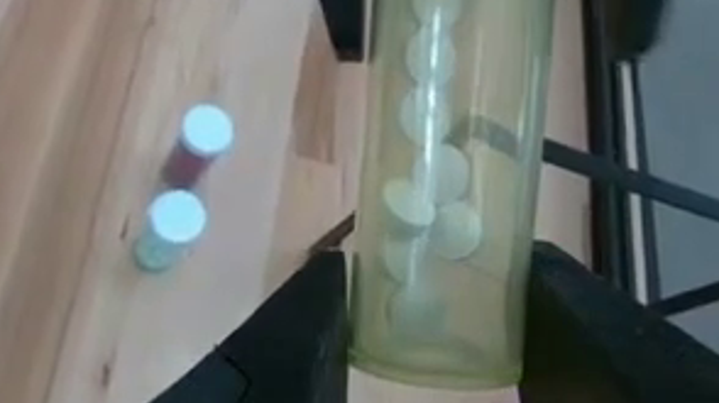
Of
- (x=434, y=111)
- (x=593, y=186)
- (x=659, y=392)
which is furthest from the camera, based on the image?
(x=593, y=186)

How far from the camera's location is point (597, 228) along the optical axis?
55.8 centimetres

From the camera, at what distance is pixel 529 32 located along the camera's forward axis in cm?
9.7

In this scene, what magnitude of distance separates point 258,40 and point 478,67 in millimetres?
423

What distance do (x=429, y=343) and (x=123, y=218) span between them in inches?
14.11

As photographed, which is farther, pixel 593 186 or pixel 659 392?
pixel 593 186

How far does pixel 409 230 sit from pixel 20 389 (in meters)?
0.338

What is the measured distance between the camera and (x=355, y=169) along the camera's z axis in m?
0.500

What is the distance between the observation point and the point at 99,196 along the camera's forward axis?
0.425 meters

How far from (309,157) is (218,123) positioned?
0.098 m

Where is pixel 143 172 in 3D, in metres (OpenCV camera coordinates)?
(-0.121, -0.017, 0.441)

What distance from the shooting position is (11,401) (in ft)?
1.230

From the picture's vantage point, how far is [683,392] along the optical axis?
0.068 m

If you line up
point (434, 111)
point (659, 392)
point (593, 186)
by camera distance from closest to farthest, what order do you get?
point (659, 392) < point (434, 111) < point (593, 186)

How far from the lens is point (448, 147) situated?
3.76 inches

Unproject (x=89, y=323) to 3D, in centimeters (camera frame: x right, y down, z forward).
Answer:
(-13.6, 6.1, 40.2)

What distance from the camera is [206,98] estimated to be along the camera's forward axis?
0.472 m

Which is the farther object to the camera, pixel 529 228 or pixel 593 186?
pixel 593 186

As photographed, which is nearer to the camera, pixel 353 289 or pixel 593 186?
pixel 353 289

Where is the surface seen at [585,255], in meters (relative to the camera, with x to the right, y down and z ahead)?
(0.155, 0.036, 0.553)

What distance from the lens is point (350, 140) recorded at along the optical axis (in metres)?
0.505

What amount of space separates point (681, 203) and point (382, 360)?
0.950ft

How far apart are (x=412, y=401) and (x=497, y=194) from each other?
0.333 meters
